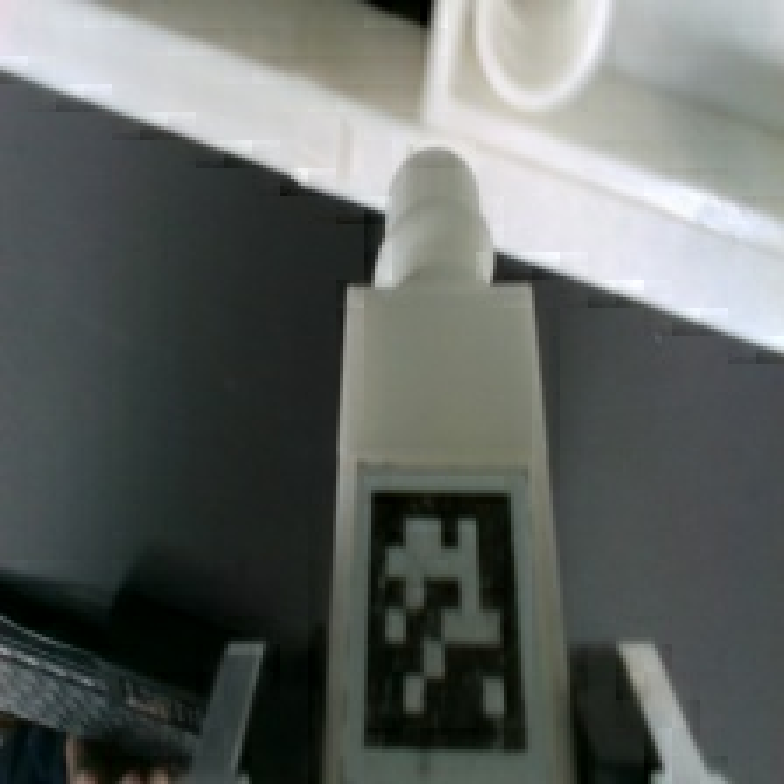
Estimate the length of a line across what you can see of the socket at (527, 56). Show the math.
Real size ≈ 3.1 cm
Opposite edges: (477, 56), (596, 56)
Size in the image = 596 - 477 = 119 px
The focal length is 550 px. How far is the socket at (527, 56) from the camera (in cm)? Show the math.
Distance from the camera = focal length × real size / size in the image = 550 × 3.1 / 119 = 14.3 cm
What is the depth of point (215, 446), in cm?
29.7
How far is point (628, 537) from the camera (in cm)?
28.5
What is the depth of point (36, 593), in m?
0.407
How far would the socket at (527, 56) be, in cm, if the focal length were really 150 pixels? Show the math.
Distance from the camera = focal length × real size / size in the image = 150 × 3.1 / 119 = 3.9 cm
